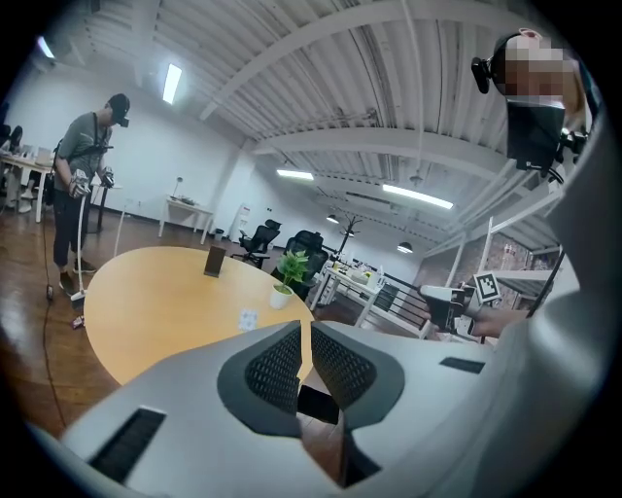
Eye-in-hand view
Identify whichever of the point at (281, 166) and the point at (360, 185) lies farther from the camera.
the point at (281, 166)
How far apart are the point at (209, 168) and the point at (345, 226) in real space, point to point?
4.83 metres
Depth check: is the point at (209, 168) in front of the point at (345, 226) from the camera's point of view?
yes
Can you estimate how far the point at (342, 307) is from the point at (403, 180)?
3.14 metres
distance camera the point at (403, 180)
2.79 metres
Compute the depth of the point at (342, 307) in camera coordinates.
2.93 metres
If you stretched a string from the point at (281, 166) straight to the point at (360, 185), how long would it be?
2.79 metres
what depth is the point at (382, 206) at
4.14 metres
